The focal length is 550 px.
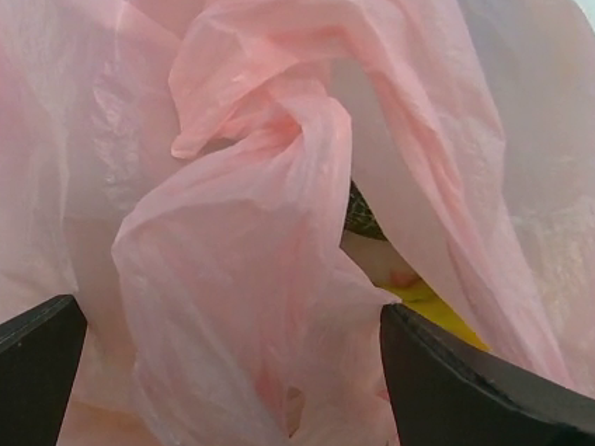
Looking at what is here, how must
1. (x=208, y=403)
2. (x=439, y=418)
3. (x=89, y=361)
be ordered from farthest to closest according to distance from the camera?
(x=89, y=361) → (x=208, y=403) → (x=439, y=418)

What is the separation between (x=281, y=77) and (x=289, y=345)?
0.065 meters

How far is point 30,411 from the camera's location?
0.109m

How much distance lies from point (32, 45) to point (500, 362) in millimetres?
135

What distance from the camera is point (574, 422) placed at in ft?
0.251

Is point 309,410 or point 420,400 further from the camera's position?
point 309,410

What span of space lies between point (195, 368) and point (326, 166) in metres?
0.055

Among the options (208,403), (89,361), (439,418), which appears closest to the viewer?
(439,418)

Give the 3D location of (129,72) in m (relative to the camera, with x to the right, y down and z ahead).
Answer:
(-0.043, -0.038, 0.138)

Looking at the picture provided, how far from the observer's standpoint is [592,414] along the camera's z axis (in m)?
0.083

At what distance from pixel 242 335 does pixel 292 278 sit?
18 millimetres

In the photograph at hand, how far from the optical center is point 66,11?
5.50 inches

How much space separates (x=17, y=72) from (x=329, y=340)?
0.108 metres

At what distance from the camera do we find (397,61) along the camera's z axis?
0.135 meters

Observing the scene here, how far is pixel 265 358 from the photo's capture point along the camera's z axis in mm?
130

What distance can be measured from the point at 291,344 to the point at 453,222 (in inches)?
1.94

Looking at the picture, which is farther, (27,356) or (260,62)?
(260,62)

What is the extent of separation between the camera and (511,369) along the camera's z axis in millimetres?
102

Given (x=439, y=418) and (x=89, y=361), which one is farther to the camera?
(x=89, y=361)

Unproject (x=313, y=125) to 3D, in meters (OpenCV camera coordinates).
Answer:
(0.003, -0.022, 0.128)

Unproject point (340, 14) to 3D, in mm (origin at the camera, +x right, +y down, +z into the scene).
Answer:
(10, -50, 135)

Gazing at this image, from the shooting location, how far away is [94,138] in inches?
5.35

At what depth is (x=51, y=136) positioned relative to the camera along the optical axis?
0.458 ft
